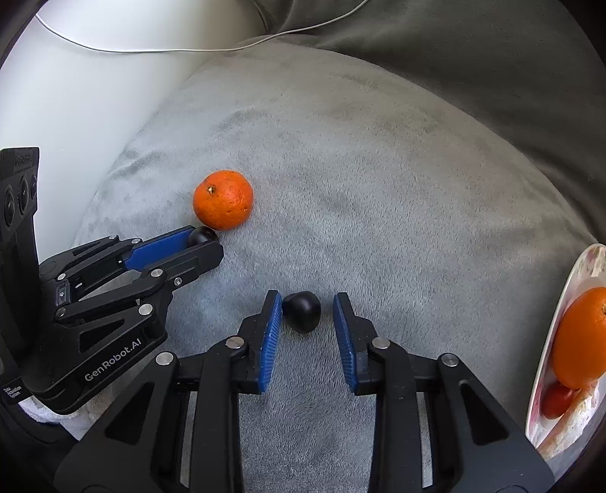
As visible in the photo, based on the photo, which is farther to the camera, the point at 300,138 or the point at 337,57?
the point at 337,57

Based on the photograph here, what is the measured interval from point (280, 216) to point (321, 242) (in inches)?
1.27

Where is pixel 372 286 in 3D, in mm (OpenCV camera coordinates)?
(38, 27, 126)

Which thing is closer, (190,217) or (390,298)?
(390,298)

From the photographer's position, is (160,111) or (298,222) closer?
(298,222)

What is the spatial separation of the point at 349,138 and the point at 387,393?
6.11 inches

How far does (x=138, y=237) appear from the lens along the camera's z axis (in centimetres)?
16.8

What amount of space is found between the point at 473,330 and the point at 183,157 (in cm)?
26.1

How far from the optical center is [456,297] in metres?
0.11

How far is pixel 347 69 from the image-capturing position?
17.4 centimetres

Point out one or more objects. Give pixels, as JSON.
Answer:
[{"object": "white plate", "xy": [545, 364]}, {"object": "small red fruit", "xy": [556, 400]}]

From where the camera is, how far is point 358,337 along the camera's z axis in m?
0.08

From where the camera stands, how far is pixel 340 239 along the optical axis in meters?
0.14

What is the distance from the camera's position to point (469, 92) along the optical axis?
14.6 cm

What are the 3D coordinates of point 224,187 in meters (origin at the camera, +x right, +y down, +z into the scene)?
(-0.048, -0.031, 0.133)

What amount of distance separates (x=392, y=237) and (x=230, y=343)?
0.10 m

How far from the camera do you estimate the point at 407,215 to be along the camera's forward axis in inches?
5.24

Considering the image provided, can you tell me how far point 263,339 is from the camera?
80 mm
